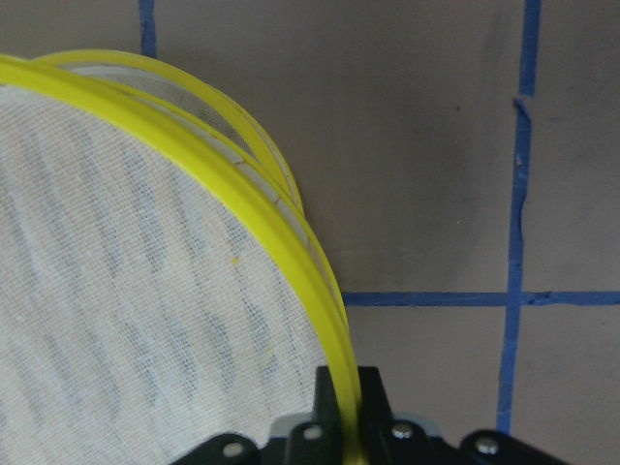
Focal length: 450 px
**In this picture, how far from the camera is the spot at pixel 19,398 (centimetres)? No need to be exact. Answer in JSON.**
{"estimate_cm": 18}

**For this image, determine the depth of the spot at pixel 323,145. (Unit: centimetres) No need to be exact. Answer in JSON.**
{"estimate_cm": 33}

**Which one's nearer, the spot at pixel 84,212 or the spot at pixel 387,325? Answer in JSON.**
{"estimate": "spot at pixel 84,212"}

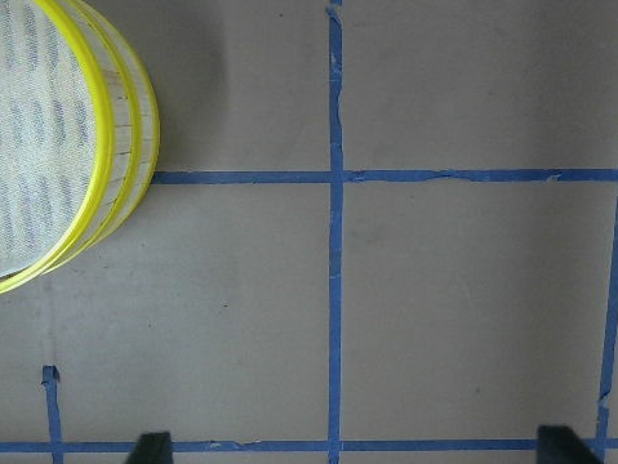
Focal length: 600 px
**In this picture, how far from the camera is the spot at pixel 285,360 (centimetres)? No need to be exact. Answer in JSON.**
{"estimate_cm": 52}

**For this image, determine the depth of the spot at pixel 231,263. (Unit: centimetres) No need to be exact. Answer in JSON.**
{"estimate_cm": 50}

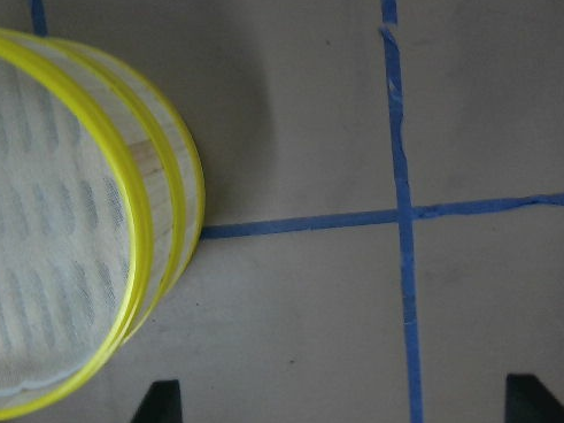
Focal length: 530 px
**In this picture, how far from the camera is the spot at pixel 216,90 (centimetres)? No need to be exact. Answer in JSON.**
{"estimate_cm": 38}

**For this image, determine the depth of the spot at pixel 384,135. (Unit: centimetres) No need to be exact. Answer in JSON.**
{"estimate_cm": 37}

